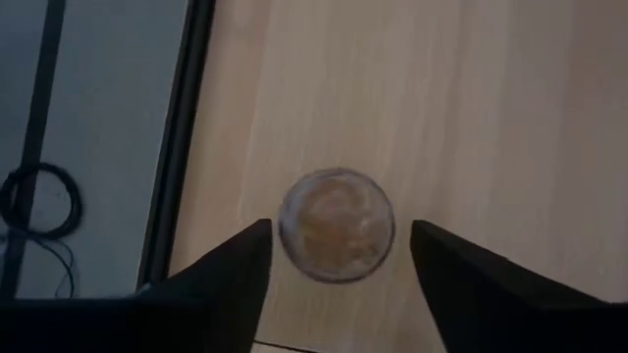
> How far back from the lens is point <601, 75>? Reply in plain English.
Looks like 154 mm.
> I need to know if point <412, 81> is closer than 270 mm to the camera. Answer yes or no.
Yes.
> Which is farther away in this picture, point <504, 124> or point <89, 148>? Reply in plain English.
Point <89, 148>, I'd say.
